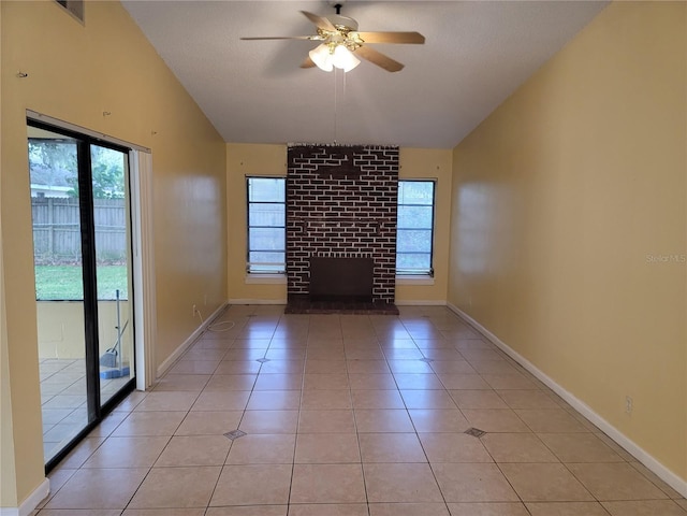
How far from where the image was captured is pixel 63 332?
2420mm

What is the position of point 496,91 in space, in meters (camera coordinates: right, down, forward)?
(1.51, -1.64, 3.88)

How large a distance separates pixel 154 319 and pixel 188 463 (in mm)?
1337

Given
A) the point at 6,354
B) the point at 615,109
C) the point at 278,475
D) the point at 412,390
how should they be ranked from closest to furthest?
the point at 6,354, the point at 278,475, the point at 615,109, the point at 412,390

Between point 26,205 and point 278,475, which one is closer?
point 26,205

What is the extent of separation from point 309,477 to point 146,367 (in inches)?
67.4

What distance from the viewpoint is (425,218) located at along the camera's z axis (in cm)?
623

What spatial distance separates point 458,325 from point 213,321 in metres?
3.16

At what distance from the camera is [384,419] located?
8.62ft

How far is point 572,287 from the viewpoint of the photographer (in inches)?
112

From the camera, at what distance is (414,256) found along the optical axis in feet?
20.6

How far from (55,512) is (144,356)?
1.32m

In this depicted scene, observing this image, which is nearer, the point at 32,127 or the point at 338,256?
the point at 32,127

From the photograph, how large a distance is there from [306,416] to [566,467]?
155cm

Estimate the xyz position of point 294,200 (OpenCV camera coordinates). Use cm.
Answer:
(-74, -87, 596)

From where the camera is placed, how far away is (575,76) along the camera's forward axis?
284 cm

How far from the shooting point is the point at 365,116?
470 cm

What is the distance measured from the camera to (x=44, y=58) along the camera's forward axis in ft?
6.01

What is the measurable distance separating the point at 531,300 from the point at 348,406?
187 centimetres

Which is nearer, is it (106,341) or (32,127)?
(32,127)

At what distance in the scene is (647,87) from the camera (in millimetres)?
2160

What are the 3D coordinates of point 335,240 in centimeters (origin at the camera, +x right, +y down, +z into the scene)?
(-12, -27, 605)

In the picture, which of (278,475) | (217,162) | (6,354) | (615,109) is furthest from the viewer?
(217,162)
